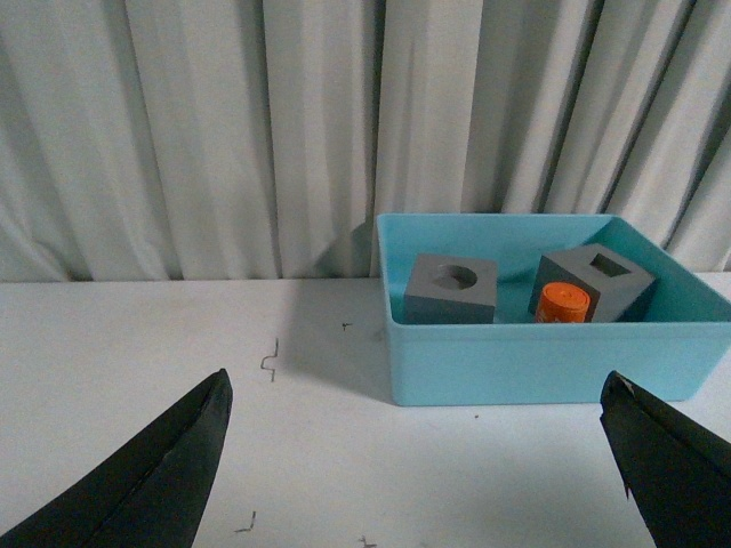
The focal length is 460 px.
Q: can u tell if the blue box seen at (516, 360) is left or right of gripper
A: right
Q: can u tell if the orange cylinder is left or right of gripper
A: right
Q: can u tell if the square-recess gray cube seen at (450, 290) is left or right of gripper
A: right
Q: From this vantage point, how far off is the orange cylinder?
A: roughly 17.6 in
Q: How far is the blue box beyond where the jaws currently end, along the gripper axis?
A: roughly 9.2 in
